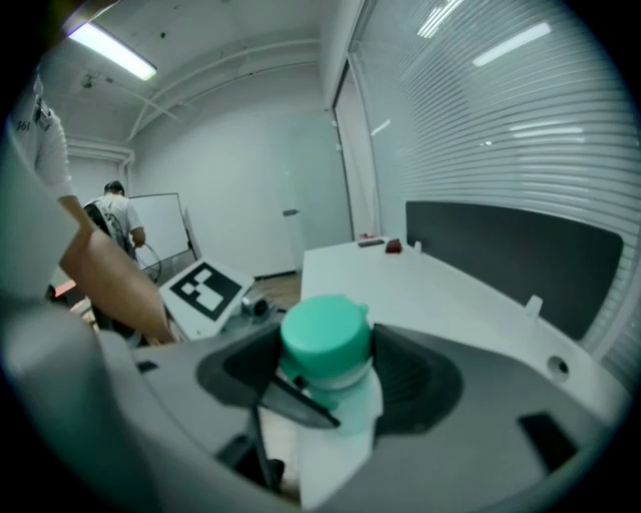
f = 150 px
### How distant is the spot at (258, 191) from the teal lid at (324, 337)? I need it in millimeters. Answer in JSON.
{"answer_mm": 2382}

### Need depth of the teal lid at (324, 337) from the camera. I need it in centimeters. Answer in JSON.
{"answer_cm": 7.4}

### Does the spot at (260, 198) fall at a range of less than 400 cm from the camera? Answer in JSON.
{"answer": true}

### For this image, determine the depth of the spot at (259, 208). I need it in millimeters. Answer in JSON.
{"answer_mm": 2118}

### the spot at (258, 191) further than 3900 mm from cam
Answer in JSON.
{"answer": false}

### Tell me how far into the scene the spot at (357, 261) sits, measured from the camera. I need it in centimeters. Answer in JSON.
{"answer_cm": 73.3}

